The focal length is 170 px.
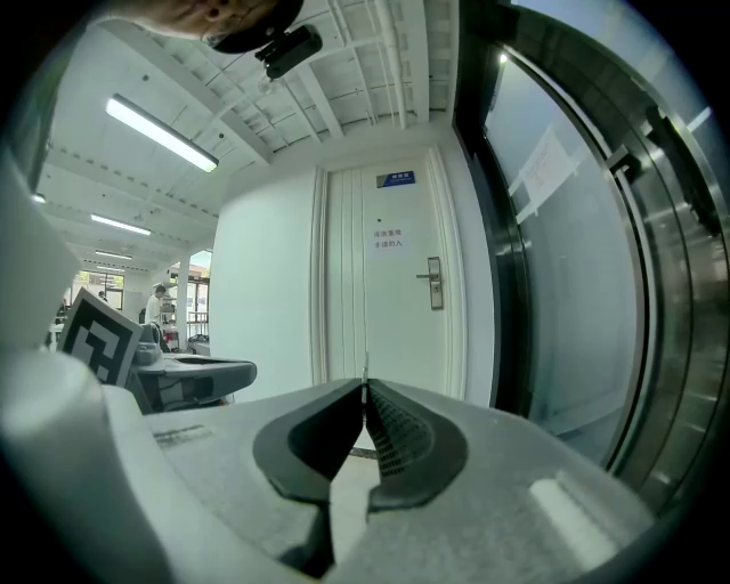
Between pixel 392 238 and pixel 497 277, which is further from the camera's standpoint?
pixel 392 238

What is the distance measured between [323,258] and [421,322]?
782mm

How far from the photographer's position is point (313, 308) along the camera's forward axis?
1148 millimetres

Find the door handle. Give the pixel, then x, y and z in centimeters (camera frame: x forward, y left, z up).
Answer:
(431, 283), at (98.9, -39.4, 5.3)

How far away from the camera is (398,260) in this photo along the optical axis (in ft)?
3.474

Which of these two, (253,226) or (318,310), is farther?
(253,226)

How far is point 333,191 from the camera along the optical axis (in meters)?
1.235

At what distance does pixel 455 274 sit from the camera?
36.16 inches

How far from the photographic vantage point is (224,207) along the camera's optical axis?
1.604 meters

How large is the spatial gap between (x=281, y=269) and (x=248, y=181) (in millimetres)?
1296

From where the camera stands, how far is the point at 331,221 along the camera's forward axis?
121.0cm

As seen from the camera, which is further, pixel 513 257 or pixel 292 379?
pixel 292 379

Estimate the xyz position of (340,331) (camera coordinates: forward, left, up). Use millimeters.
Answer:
(1118, 167, -259)

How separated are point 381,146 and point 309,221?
0.845m

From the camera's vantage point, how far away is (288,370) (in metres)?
1.161

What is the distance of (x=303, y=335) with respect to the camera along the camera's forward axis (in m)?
1.146

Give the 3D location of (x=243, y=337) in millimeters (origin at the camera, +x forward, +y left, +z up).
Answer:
(1311, 1078, -395)

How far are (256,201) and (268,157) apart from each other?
543 mm
